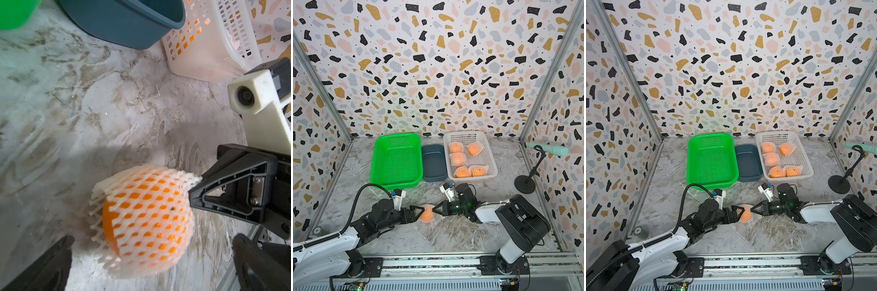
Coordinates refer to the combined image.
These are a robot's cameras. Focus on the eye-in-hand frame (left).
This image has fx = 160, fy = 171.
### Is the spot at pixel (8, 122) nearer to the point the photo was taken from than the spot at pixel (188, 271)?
yes

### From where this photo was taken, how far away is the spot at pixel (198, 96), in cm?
approx. 34.6cm

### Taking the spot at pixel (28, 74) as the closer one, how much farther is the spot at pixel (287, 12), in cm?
approx. 38.6cm

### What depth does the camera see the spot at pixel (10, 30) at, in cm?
approx. 13.8cm

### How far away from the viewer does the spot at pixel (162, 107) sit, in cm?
approx. 25.0cm

